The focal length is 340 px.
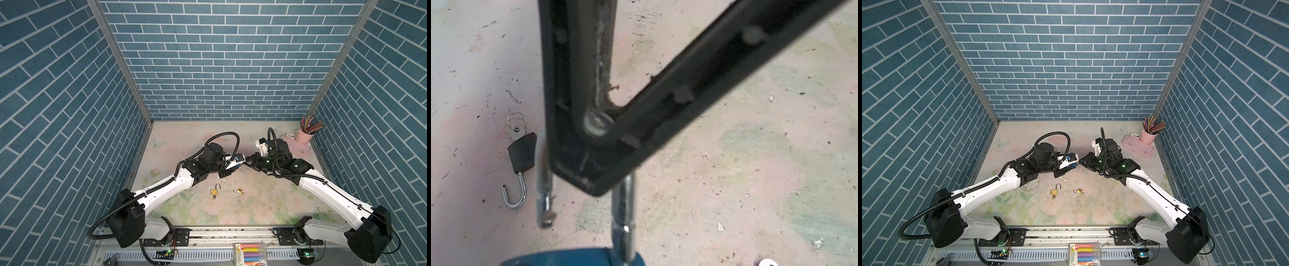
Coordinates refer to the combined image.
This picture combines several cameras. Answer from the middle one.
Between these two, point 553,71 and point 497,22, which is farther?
point 497,22

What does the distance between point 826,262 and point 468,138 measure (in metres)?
0.335

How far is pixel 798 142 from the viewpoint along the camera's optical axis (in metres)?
0.306

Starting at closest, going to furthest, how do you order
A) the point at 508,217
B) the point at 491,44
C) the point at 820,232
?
the point at 820,232
the point at 508,217
the point at 491,44

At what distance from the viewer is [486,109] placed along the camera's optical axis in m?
0.361

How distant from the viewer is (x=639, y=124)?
0.242 feet

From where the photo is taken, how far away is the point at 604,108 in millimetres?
83

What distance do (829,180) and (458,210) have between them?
325 mm

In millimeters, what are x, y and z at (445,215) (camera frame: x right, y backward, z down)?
(-204, -320, 79)

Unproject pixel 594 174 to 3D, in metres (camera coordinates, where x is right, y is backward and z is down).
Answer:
(-0.012, -0.079, 0.009)

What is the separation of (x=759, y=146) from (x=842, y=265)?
0.090 m

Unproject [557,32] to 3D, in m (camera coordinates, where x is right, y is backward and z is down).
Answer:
(-0.018, -0.067, -0.019)

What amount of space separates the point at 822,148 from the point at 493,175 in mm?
291

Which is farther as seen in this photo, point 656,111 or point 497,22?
point 497,22

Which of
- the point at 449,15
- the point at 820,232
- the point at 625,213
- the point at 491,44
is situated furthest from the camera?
the point at 449,15

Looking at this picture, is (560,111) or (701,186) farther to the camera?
(701,186)

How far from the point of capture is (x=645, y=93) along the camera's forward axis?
2.72 inches

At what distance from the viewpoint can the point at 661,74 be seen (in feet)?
0.222

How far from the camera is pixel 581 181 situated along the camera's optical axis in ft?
0.262

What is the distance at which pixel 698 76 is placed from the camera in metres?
0.067

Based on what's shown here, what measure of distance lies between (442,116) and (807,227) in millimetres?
373

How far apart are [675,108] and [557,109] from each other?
0.025 metres

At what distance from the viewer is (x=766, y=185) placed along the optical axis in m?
0.297
